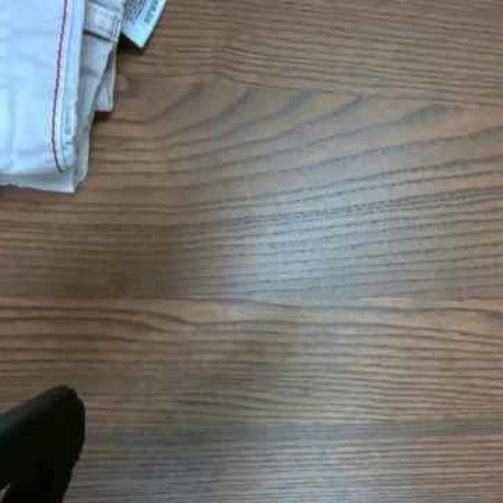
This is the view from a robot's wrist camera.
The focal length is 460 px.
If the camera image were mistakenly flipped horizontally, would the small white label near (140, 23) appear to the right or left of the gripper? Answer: right
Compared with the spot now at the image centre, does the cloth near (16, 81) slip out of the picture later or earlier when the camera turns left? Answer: later
